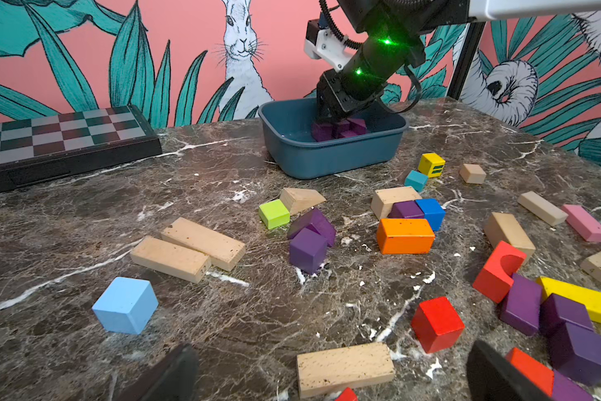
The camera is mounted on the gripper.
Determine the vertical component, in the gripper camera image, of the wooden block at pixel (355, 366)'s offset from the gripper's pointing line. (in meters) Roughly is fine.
down by 0.12

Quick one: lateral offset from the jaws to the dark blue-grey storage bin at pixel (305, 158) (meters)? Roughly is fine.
left by 0.04

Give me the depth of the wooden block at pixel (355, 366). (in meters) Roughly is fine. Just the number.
0.21

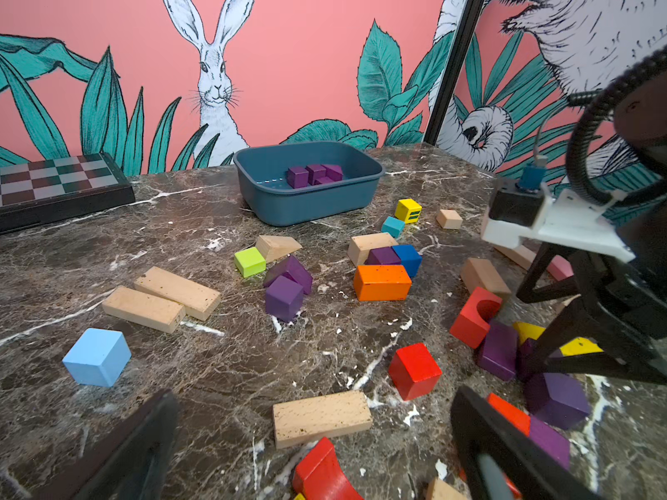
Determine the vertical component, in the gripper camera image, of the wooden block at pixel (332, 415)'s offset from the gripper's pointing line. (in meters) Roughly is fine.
down by 0.12

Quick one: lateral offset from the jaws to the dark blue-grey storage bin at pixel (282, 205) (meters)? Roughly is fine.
left by 0.04

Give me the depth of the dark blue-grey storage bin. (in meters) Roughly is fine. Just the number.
0.41

